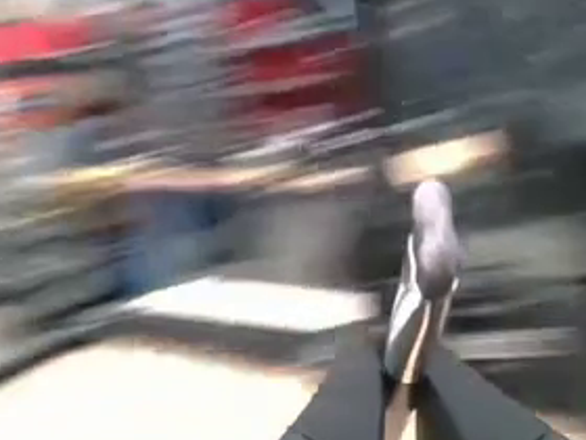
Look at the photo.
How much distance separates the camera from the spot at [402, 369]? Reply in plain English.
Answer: Estimated at 0.096 m.
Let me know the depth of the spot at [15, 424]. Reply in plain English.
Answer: Somewhere near 0.601 m.
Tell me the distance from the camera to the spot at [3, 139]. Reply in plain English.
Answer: 2.627 m or so.
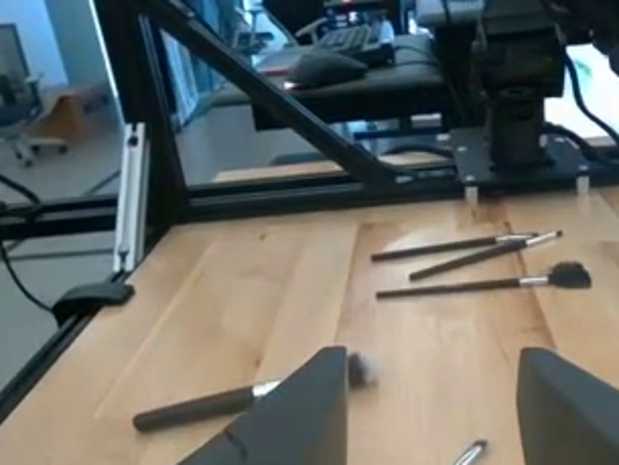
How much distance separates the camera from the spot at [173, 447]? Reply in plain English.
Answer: Estimated at 0.357 m.
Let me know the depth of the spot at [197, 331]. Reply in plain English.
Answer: Somewhere near 0.473 m.
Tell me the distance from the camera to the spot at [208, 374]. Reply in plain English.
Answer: 0.419 m or so.
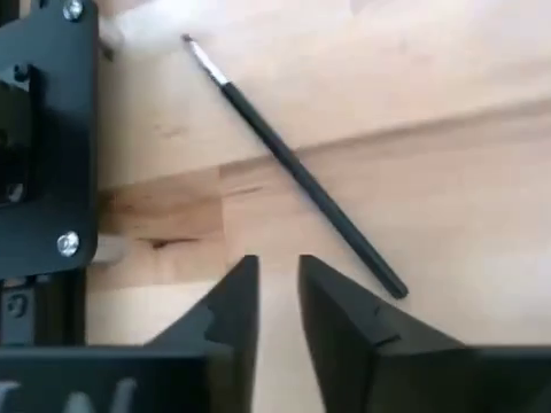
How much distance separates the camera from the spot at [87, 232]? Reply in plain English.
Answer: Estimated at 0.136 m.
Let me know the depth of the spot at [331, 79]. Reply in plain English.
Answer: Somewhere near 0.140 m.
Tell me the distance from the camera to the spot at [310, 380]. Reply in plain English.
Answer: 0.125 m or so.
